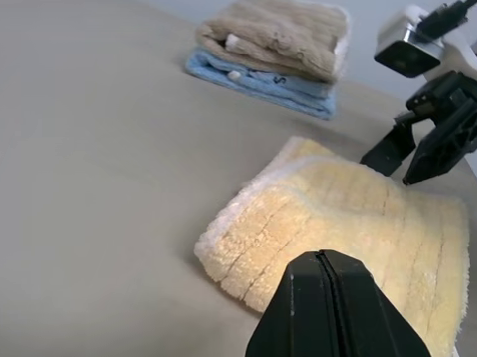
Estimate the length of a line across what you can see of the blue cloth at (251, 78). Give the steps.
Real span ≈ 15.7 cm
Edges: (189, 59), (335, 104)
Span in pixels = √((335 - 189)² + (104 - 59)²) = 153 px
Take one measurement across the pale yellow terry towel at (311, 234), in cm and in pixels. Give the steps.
Real span ≈ 12.7 cm
Edges: (226, 206), (466, 285)
Span in pixels = √((466 - 226)² + (285 - 206)²) = 253 px
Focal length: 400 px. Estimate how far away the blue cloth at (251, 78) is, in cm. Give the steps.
Distance = focal length × real span / span in pixels = 400 × 15.7 / 153 = 41.0 cm
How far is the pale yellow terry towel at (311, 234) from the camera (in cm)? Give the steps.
Distance = focal length × real span / span in pixels = 400 × 12.7 / 253 = 20.1 cm
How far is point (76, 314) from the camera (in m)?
0.143
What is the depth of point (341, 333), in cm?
6.5
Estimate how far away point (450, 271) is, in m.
0.204
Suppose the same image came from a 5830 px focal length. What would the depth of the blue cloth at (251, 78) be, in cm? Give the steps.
Distance = focal length × real span / span in pixels = 5830 × 15.7 / 153 = 598.2 cm
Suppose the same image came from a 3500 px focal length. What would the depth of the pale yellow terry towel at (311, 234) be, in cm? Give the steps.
Distance = focal length × real span / span in pixels = 3500 × 12.7 / 253 = 175.7 cm
